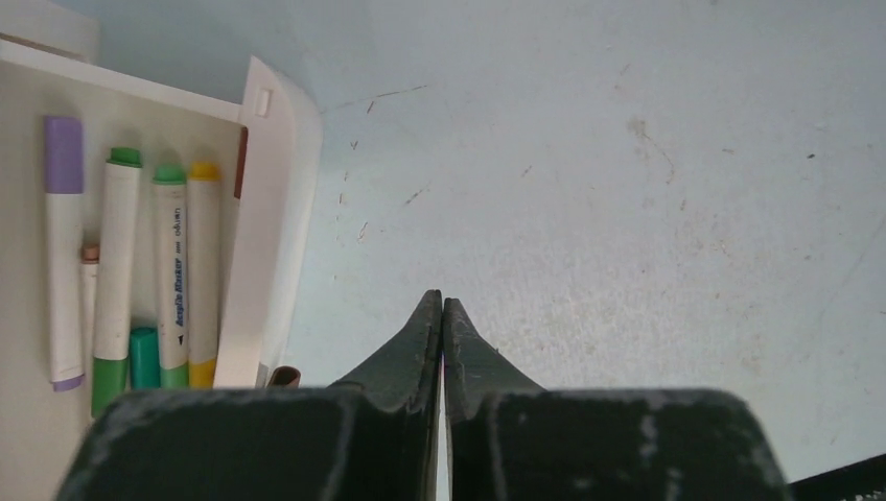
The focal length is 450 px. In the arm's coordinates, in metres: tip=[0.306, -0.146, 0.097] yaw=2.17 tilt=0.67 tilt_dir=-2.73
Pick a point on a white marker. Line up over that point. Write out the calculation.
White marker: at (63, 156)
Where the gripper would land: (417, 250)
Gap right in the picture ≈ -0.145 m
Gap up in the picture ≈ 0.050 m
Picture right, in the arm's axes = (cos(yaw), sin(yaw)) = (cos(2.17), sin(2.17)) = (-0.564, 0.826)
Picture up, in the arm's axes = (-sin(yaw), cos(yaw)) = (-0.826, -0.564)
Move = gap right × picture right + gap up × picture up = -0.145 × (-0.564, 0.826) + 0.050 × (-0.826, -0.564) = (0.040, -0.148) m
Goal = tip + move = (0.306, -0.146) + (0.040, -0.148) = (0.346, -0.294) m
Distance to move = √(0.040² + (-0.148)²) = 0.153 m
Lined up before moving (within 0.02 m)? 0.153 ≥ 0.02, so no
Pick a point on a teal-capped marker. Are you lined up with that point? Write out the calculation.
Teal-capped marker: at (142, 336)
Where the gripper would land: (417, 250)
Gap right in the picture ≈ -0.131 m
Gap up in the picture ≈ -0.033 m
Picture right, in the arm's axes = (cos(yaw), sin(yaw)) = (cos(2.17), sin(2.17)) = (-0.564, 0.826)
Picture up, in the arm's axes = (-sin(yaw), cos(yaw)) = (-0.826, -0.564)
Move = gap right × picture right + gap up × picture up = -0.131 × (-0.564, 0.826) + (-0.033) × (-0.826, -0.564) = (0.101, -0.090) m
Goal = tip + move = (0.306, -0.146) + (0.101, -0.090) = (0.407, -0.236) m
Distance to move = √(0.101² + (-0.090)²) = 0.135 m
Lined up (within 0.02 m)? 0.135 ≥ 0.02, so no
